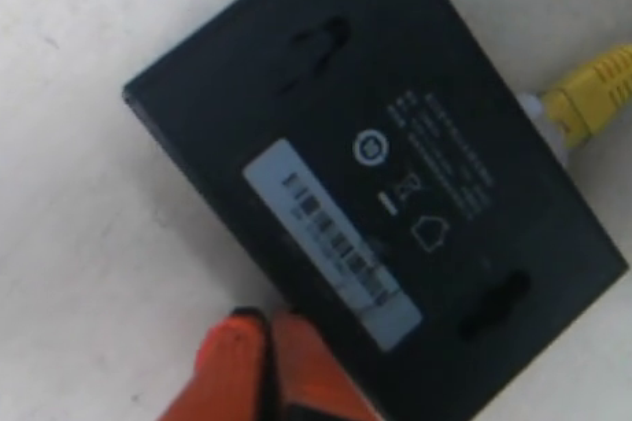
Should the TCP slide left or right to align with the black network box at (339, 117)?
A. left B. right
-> B
